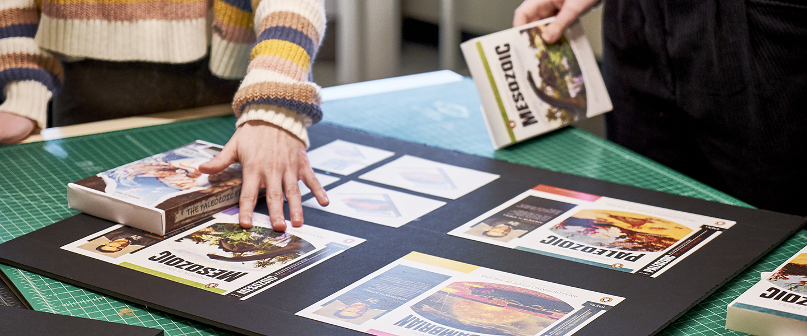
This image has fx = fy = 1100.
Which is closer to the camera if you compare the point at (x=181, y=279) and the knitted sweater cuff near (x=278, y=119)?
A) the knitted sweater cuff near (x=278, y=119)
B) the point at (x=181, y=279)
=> B) the point at (x=181, y=279)
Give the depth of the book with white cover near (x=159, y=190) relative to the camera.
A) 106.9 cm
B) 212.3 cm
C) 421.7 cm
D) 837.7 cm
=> A) 106.9 cm
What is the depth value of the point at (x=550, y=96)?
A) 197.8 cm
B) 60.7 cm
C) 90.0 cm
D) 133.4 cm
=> D) 133.4 cm
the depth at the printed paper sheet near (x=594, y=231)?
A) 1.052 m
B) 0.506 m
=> A) 1.052 m
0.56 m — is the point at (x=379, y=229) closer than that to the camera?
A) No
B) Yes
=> A) No
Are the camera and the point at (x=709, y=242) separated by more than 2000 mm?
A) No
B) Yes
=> A) No
